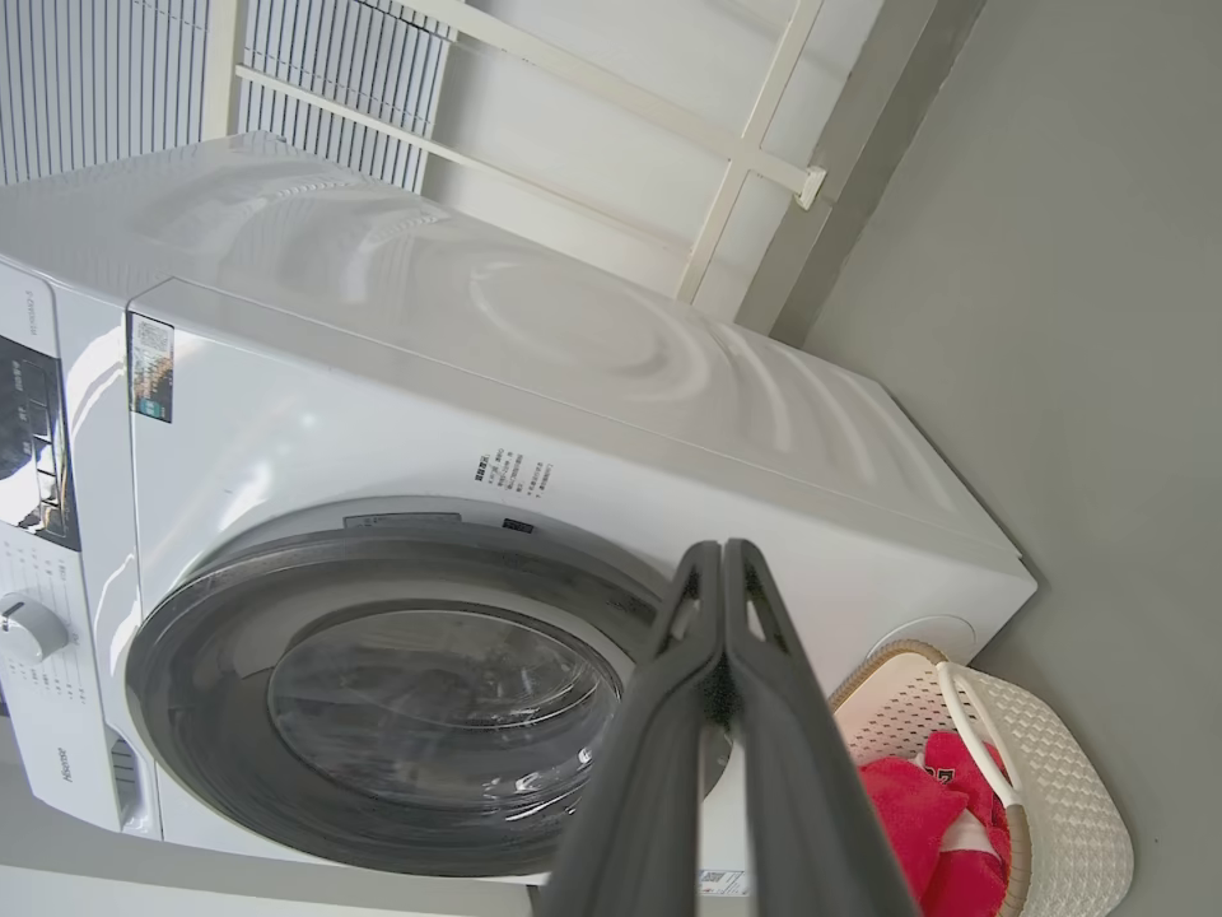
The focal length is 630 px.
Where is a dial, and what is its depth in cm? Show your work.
Pixel: (24, 625)
Edge pixels: (2, 599), (45, 659)
Size in the image = sqrt((45 - 2)^2 + (659 - 599)^2) = 74 px
True size ≈ 5.4 cm
Depth = focal length * true size / size in the image = 630 * 5.4 / 74 = 46.0 cm
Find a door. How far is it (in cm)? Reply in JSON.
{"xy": [425, 699], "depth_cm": 59.9}
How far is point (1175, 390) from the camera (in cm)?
51.1
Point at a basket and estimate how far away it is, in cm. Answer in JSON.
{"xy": [1060, 790], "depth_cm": 41.4}
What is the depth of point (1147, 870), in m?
0.437
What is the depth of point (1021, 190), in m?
0.758
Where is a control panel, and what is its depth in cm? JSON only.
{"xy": [5, 432], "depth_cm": 37.9}
